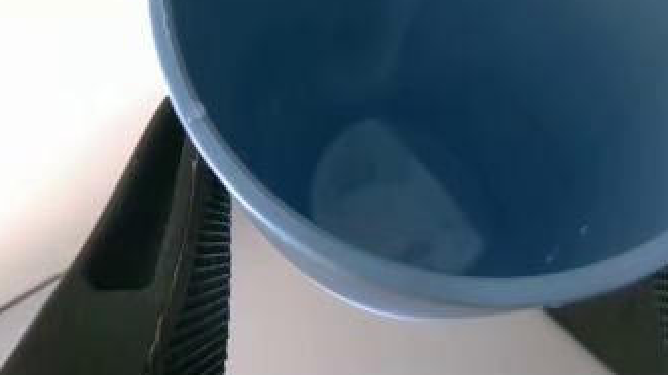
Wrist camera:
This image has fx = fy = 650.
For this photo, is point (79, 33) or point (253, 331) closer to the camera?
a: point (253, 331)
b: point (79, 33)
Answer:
b: point (79, 33)
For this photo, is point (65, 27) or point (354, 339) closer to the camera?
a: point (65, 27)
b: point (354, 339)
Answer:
a: point (65, 27)
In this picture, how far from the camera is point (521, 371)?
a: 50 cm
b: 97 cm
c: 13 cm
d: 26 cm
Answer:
a: 50 cm
